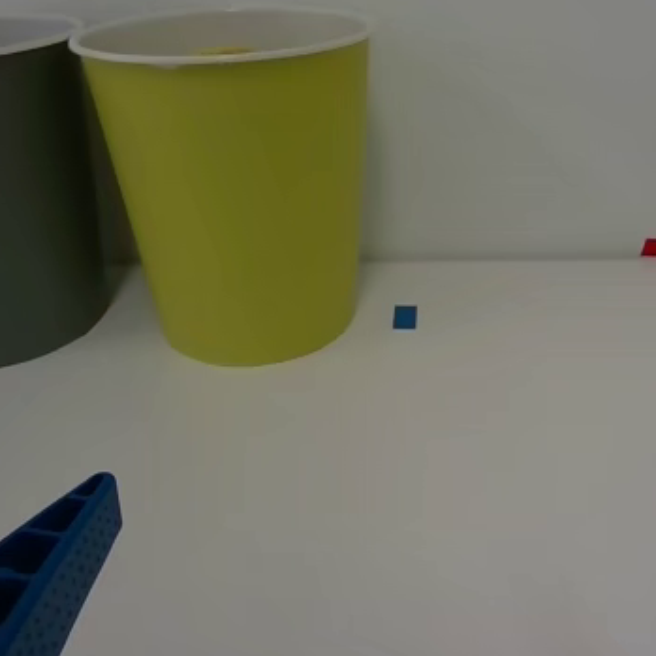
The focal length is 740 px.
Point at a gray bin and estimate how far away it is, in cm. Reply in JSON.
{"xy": [14, 200], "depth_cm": 50.1}
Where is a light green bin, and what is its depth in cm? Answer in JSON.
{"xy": [247, 187], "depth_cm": 47.4}
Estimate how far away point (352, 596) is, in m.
0.370
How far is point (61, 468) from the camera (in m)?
0.455
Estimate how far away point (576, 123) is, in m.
0.649
